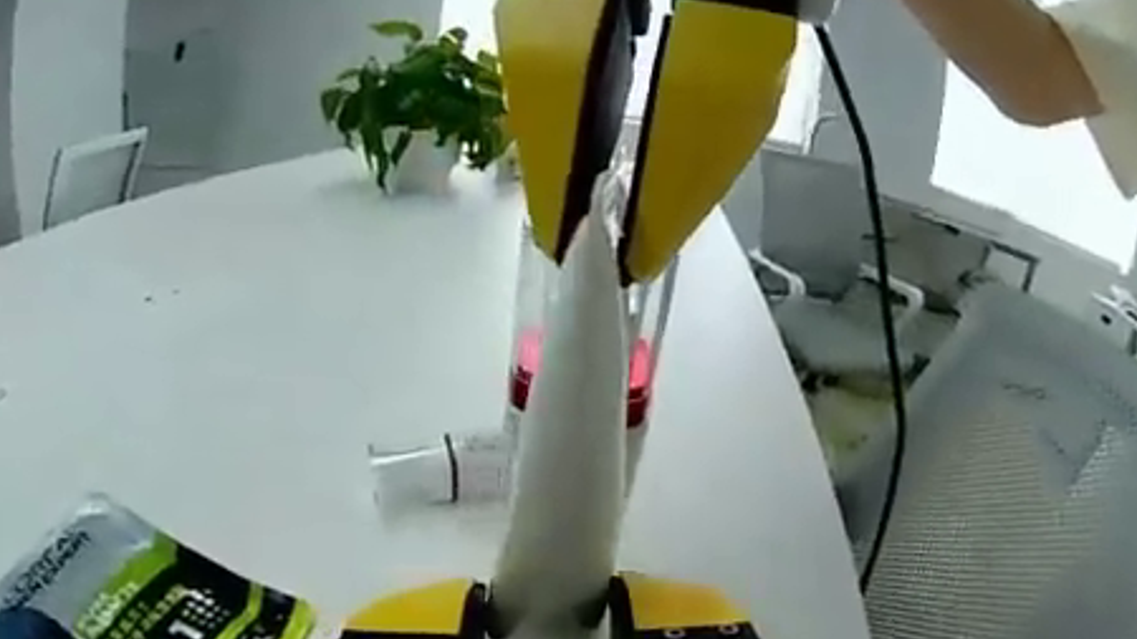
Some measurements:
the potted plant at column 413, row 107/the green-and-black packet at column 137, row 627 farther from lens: The potted plant.
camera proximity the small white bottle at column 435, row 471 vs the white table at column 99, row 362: The small white bottle.
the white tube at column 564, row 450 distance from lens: 3in.
